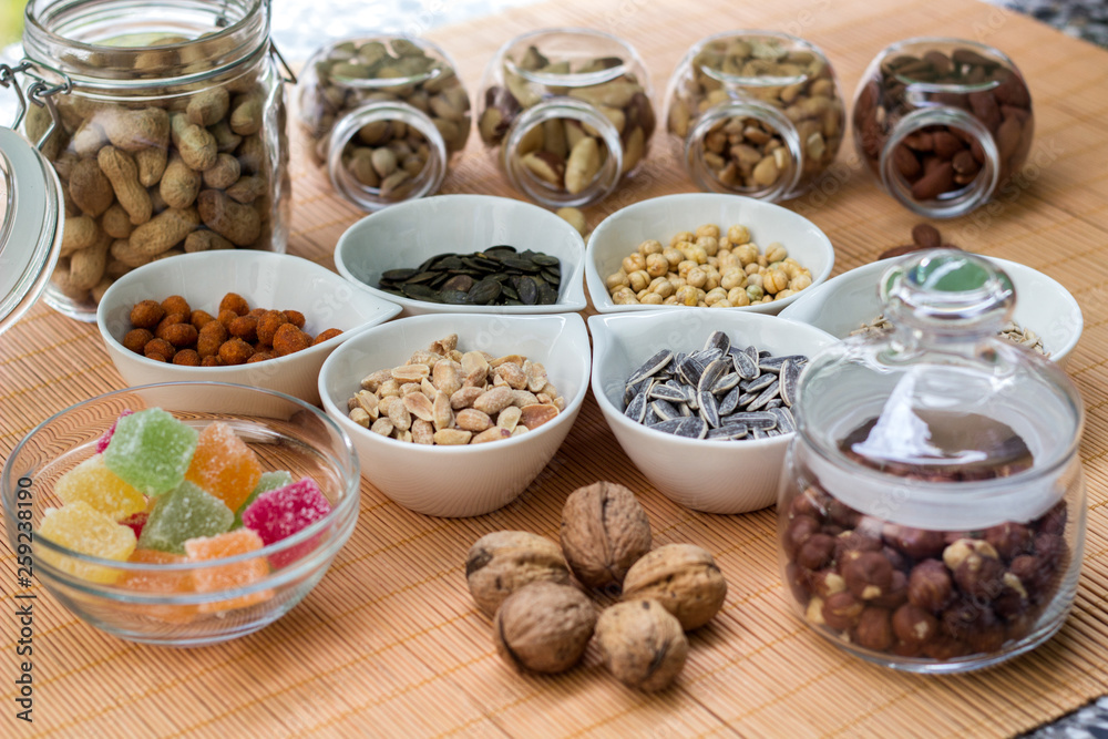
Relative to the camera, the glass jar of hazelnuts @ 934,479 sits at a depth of 603 mm.
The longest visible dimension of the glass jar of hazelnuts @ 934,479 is 155 mm.
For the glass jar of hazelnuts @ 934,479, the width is 110 mm.
